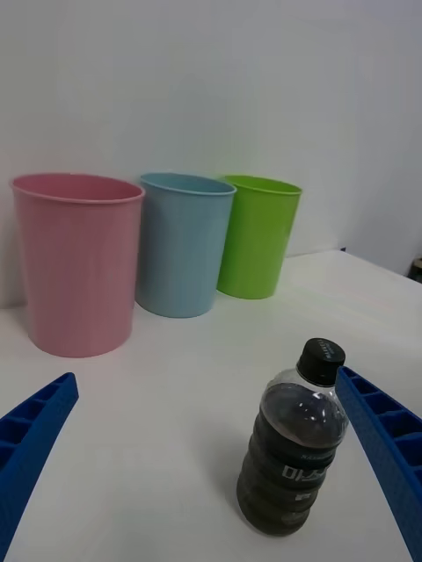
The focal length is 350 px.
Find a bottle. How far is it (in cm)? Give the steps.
Pixel: (294, 447)
Edges: (254, 424), (336, 448)
Apparent size = sqrt((336 - 254)**2 + (448 - 424)**2) = 85 px
Physical size ~ 6.4 cm
Distance from the camera = focal length * physical size / apparent size = 350 * 6.4 / 85 = 26.4 cm
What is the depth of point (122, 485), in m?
0.322
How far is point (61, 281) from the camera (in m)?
0.424
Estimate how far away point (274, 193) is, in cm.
61.3
